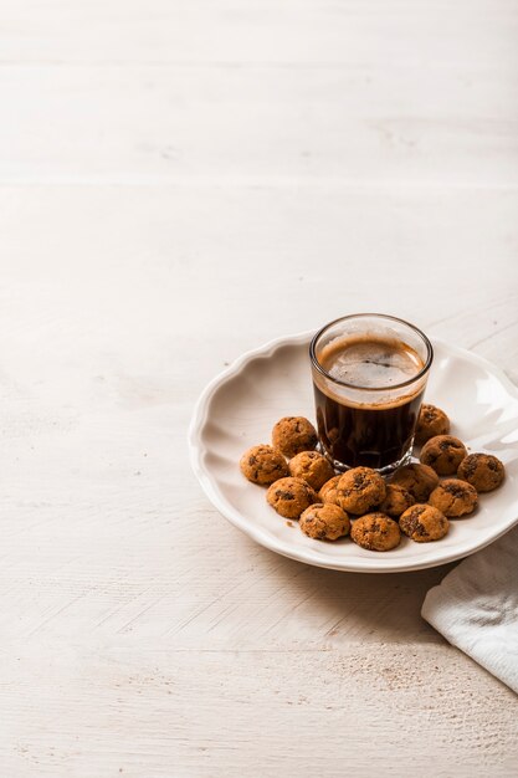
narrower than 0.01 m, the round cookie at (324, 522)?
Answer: No.
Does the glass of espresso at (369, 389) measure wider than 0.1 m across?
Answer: No.
